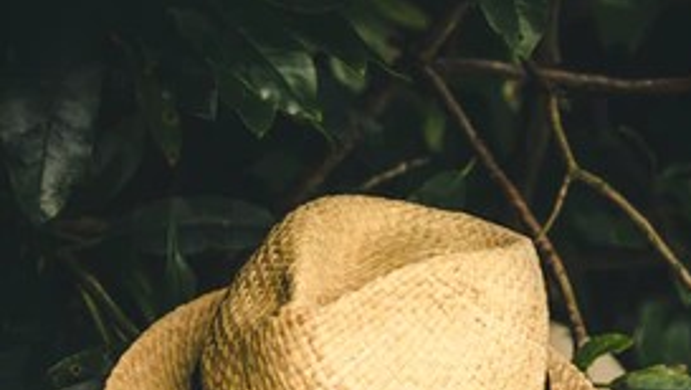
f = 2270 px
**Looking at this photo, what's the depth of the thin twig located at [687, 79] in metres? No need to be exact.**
1.4 meters

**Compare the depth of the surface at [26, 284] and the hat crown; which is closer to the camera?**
The hat crown

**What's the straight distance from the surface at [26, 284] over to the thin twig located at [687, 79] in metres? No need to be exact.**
0.4 meters

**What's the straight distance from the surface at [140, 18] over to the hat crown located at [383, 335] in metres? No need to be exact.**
0.3 meters

